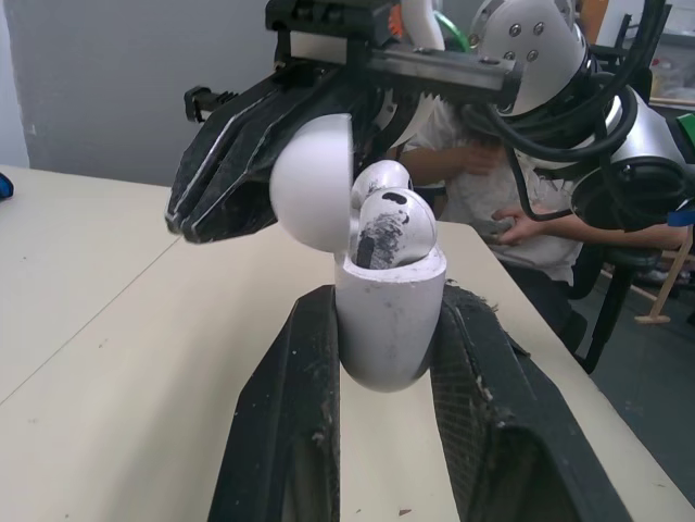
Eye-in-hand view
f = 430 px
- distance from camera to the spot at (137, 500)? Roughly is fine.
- approximately 20 centimetres
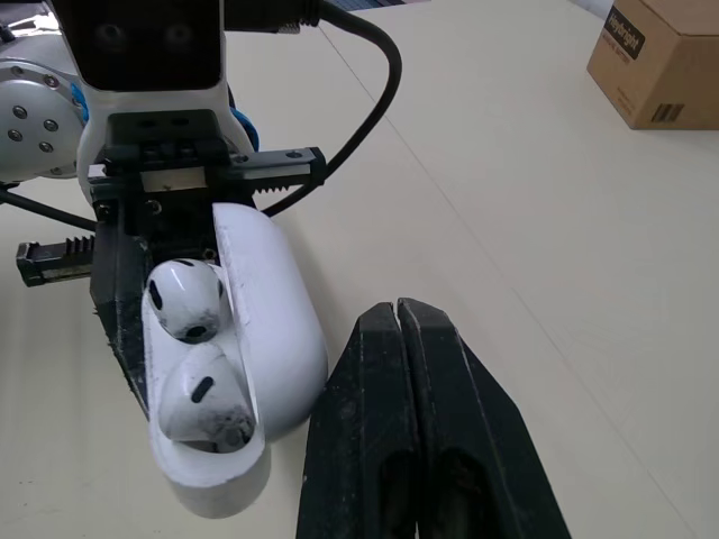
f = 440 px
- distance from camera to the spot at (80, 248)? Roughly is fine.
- approximately 16 centimetres
